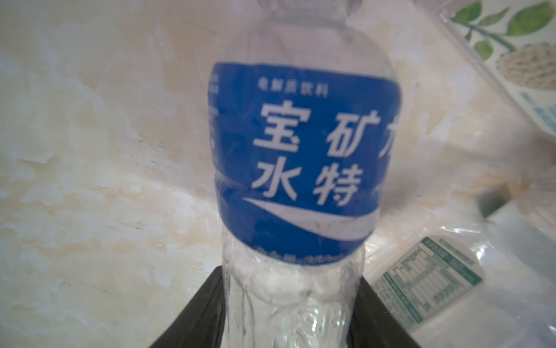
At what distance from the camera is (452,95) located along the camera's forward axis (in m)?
0.10

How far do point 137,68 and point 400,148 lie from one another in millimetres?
150

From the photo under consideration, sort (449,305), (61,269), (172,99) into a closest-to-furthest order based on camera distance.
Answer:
(449,305), (172,99), (61,269)

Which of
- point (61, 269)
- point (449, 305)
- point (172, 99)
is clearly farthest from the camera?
point (61, 269)

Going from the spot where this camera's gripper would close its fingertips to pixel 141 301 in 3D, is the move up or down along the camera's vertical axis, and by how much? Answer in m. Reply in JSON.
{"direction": "down", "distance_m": 0.047}

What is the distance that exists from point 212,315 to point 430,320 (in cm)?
9.0

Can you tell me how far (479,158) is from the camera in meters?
0.11

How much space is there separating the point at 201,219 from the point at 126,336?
13.0 cm

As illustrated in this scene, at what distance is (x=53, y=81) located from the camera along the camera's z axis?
0.11 m

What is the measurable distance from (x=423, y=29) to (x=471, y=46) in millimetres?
25

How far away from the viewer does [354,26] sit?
0.10 meters

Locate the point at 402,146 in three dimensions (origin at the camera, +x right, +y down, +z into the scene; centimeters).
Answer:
(6.8, -1.0, 10.9)

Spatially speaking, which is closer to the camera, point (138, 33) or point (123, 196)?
point (138, 33)

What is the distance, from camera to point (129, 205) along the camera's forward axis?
0.417 feet

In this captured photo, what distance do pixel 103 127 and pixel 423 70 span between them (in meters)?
0.18

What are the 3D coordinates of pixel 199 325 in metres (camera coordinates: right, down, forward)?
(-0.027, 0.050, 0.065)

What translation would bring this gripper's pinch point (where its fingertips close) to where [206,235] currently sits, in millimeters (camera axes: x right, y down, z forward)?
(-50, -7, 37)

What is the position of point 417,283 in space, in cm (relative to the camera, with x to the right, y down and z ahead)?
(6.8, 5.5, 9.7)

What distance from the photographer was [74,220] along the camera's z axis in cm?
13.2

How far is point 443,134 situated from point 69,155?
0.722ft

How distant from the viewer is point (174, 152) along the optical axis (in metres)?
0.12

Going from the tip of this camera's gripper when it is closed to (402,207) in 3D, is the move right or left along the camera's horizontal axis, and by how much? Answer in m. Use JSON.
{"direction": "right", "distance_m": 0.075}

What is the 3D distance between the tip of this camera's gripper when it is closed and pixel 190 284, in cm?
8.8

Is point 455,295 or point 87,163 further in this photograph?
point 87,163

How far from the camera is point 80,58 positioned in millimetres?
104

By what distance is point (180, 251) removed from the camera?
0.444 ft
